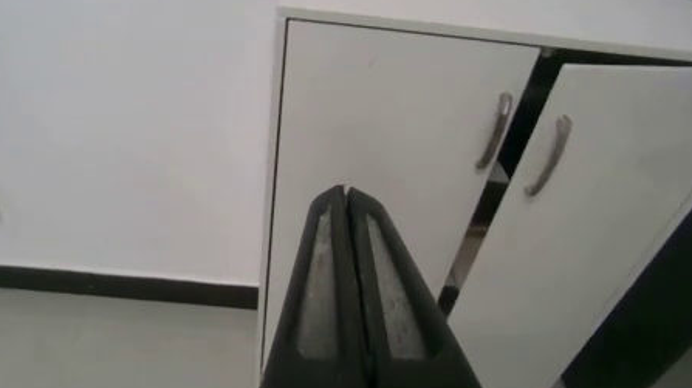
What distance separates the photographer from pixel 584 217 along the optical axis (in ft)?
1.968

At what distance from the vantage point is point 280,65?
448mm

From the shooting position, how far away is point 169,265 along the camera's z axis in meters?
0.967

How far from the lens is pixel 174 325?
97.9cm

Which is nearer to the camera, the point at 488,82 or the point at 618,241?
the point at 488,82

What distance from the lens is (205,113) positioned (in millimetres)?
777

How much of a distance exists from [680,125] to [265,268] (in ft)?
1.503

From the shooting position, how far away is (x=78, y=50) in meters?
0.711

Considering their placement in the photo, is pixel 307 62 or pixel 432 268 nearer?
pixel 307 62

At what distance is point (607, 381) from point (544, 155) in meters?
0.570

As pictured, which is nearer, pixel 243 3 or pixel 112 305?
pixel 243 3

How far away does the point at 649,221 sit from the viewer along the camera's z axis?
24.09 inches

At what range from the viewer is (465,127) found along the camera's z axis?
513mm

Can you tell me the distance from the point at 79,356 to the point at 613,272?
0.887 meters

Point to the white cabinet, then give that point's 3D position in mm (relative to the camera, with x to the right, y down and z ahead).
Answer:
(400,142), at (52, -50, 516)

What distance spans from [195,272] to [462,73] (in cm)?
69.5

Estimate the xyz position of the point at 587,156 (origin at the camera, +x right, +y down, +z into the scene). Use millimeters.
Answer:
(247, -37, 549)

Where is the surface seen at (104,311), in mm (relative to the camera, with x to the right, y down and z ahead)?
(-484, 235, 975)
